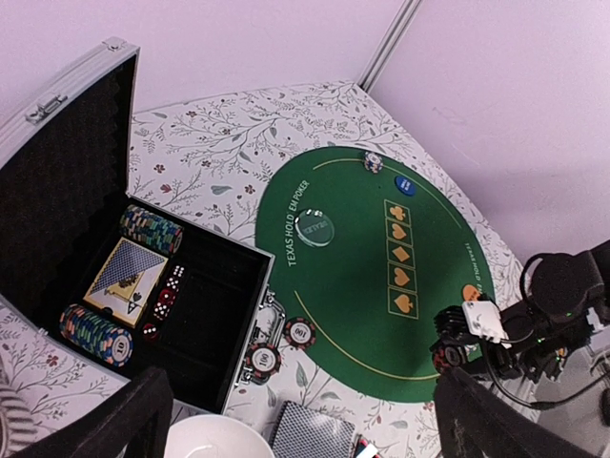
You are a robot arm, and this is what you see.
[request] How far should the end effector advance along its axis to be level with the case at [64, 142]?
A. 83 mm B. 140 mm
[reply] B.
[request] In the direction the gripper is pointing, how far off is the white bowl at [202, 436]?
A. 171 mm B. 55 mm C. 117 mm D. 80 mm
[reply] D.
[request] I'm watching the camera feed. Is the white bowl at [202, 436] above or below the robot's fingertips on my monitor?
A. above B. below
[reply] B.
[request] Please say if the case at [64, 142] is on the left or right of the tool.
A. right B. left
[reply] B.
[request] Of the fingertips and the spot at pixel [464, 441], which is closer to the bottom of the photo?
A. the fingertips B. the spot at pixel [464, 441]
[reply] B.
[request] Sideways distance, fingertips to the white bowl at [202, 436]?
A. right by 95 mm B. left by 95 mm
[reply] B.
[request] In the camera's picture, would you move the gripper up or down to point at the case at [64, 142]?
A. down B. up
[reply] B.
